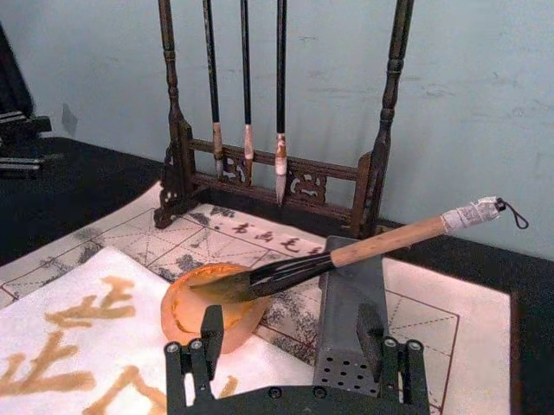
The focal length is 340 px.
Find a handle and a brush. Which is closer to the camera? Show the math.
Handle: pixel (479, 212), depth ≈ 20.9 cm
Brush: pixel (275, 277), depth ≈ 26.7 cm
Compare the depths: 20.9 < 26.7
Closer to the camera: handle
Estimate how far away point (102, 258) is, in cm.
37.8
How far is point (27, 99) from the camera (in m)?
0.83
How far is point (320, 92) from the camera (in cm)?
44.4
